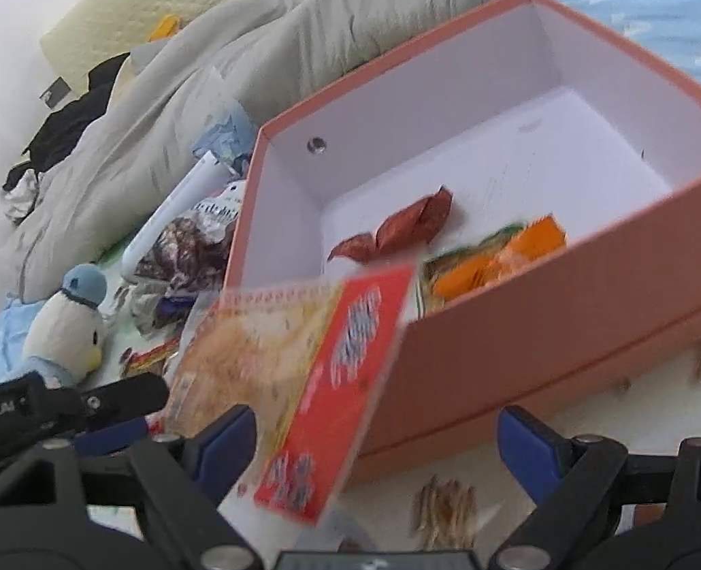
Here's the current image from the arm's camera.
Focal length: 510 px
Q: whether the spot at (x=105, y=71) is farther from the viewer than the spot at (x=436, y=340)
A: yes
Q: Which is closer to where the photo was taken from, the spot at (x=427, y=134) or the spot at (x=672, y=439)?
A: the spot at (x=672, y=439)
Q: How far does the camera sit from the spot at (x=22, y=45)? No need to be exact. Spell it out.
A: one thousand seven hundred six millimetres
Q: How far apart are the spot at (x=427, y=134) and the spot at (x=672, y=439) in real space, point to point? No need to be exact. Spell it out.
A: three hundred eighty-two millimetres
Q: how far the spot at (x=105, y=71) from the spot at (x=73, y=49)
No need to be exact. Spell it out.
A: four hundred twenty-five millimetres
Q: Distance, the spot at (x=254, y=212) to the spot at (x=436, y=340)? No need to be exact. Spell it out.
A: two hundred thirty-three millimetres
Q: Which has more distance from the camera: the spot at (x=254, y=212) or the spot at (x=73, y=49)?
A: the spot at (x=73, y=49)
